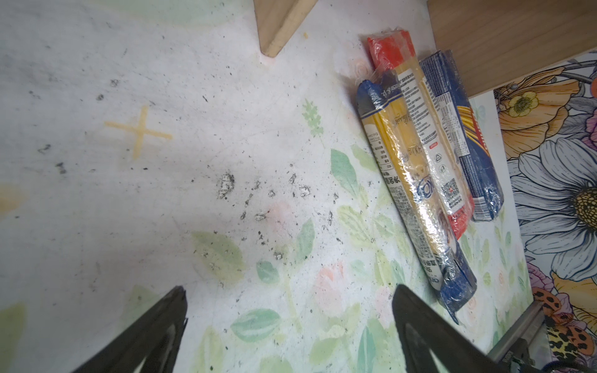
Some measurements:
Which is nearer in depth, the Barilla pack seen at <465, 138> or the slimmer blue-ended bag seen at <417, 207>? the slimmer blue-ended bag
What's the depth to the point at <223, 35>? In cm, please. approx. 16.6 cm
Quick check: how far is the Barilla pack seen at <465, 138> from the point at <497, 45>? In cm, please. approx. 14.8 cm
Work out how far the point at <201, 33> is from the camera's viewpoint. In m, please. approx. 0.157 m
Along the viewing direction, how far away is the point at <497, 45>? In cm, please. approx. 33.1 cm
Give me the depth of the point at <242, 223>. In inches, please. approx. 6.0 in
